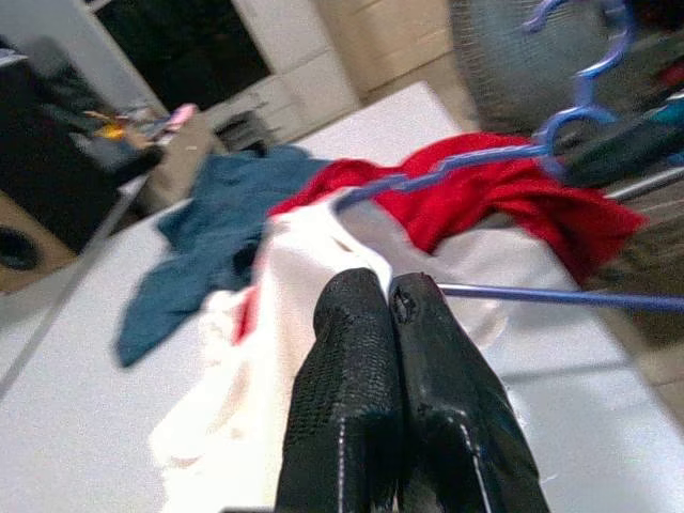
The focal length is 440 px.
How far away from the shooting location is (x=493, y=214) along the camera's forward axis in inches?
15.49

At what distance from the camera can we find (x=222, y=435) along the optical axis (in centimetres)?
33.2

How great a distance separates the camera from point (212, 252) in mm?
540

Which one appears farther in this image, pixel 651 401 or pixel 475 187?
pixel 475 187

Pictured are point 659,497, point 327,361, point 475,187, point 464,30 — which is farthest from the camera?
point 464,30

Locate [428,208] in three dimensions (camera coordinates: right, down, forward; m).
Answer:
(0.082, -0.050, 0.419)

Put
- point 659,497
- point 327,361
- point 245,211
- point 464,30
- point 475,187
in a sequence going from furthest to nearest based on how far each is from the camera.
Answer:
point 464,30 > point 245,211 > point 475,187 > point 659,497 > point 327,361

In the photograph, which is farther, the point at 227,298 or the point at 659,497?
the point at 227,298

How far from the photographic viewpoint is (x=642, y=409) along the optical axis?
24.1 cm

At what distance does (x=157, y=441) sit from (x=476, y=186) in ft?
1.173

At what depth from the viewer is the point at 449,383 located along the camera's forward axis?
6.0 centimetres

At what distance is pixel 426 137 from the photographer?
0.593 m

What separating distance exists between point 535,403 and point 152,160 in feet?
3.596

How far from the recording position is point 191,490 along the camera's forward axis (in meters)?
0.314

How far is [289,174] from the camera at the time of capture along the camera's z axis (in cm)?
59.0

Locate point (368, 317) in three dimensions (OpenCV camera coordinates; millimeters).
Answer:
(4, 9, 72)

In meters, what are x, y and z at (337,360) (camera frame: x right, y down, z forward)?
(-0.001, 0.015, 0.063)

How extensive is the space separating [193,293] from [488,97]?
708mm

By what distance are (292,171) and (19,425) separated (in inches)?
18.30

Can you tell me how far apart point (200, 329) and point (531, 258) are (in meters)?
0.359

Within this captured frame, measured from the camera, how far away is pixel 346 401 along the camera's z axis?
0.188 feet

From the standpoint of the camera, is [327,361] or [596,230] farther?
[596,230]

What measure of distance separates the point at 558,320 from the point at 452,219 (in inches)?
5.45
